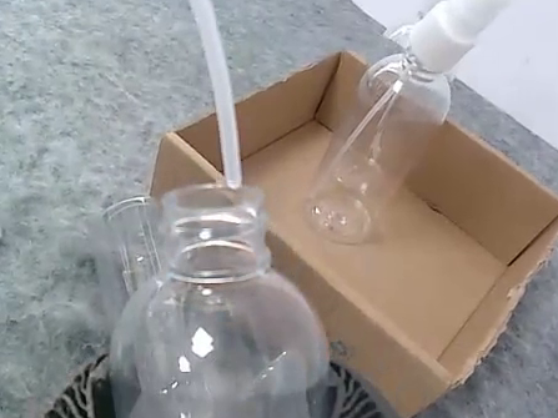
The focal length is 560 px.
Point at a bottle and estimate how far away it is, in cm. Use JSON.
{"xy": [220, 345], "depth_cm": 11.3}
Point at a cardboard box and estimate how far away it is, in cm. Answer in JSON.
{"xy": [415, 305], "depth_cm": 29.4}
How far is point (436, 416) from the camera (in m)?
0.256
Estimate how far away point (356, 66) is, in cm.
33.6
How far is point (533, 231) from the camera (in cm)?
31.7
